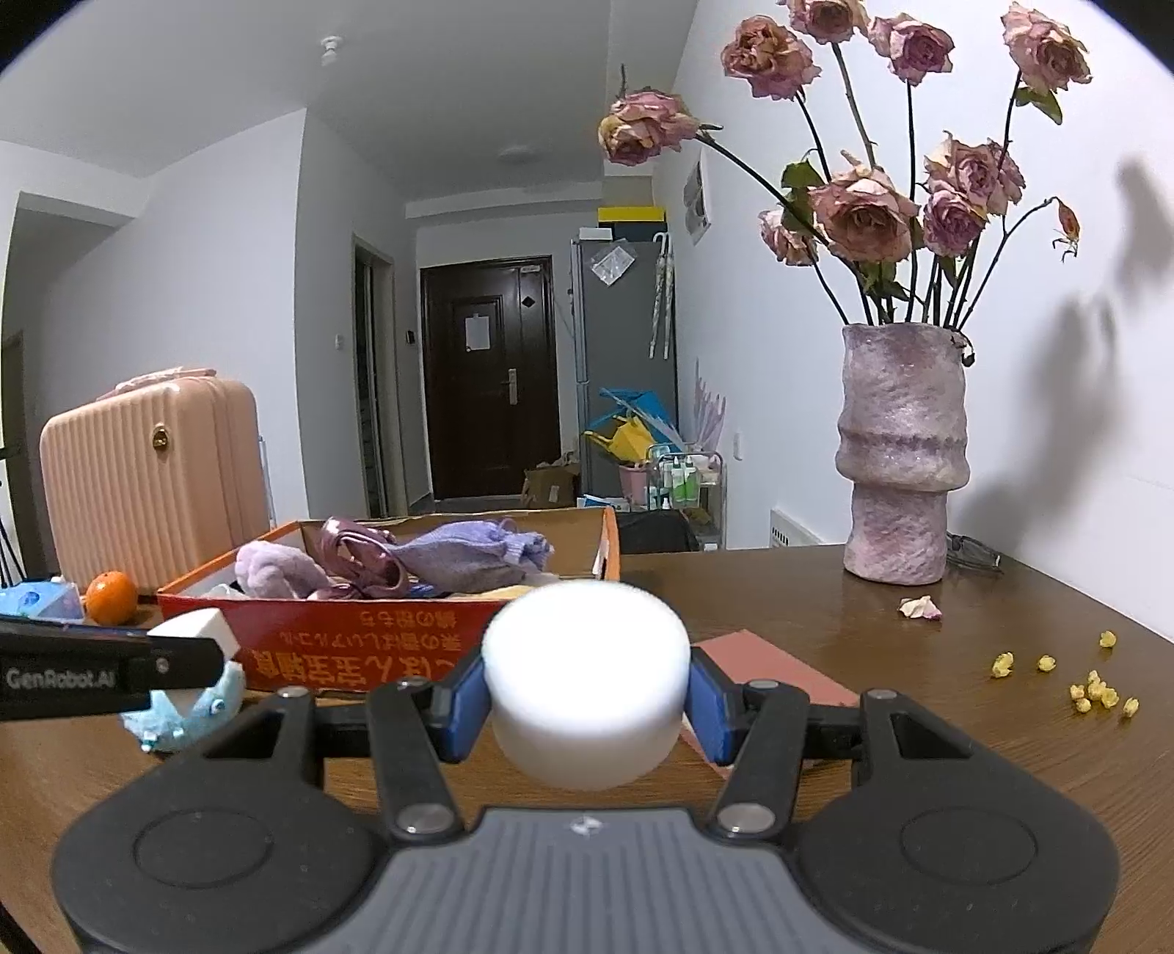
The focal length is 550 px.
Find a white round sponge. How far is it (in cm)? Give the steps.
Position in the image: (587, 682)
Edges: (487, 685), (687, 685)
Apparent size = 687 - 487 = 200 px
True size ~ 4.6 cm
Distance = focal length * true size / apparent size = 550 * 4.6 / 200 = 12.7 cm
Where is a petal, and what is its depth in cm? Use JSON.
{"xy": [920, 607], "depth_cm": 37.7}
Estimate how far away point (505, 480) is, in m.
4.811
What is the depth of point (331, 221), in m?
2.618
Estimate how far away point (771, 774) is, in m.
0.067
